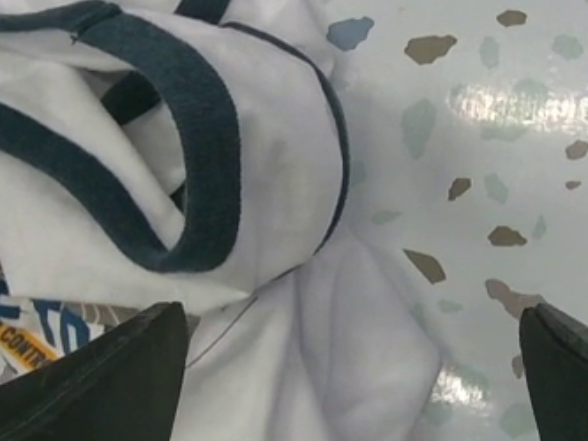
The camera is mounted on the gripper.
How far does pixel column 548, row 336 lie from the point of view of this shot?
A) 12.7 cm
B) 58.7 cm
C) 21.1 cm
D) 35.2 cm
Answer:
A) 12.7 cm
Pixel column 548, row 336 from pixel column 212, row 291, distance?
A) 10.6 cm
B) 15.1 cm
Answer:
A) 10.6 cm
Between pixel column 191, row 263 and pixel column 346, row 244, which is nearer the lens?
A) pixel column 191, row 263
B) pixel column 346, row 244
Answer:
A) pixel column 191, row 263
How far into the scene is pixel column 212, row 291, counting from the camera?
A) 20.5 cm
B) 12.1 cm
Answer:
A) 20.5 cm
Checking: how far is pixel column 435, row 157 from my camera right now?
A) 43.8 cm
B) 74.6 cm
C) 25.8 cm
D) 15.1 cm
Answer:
C) 25.8 cm
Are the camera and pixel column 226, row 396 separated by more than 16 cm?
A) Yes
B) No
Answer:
A) Yes
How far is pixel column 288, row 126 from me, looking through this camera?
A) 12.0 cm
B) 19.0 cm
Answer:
B) 19.0 cm
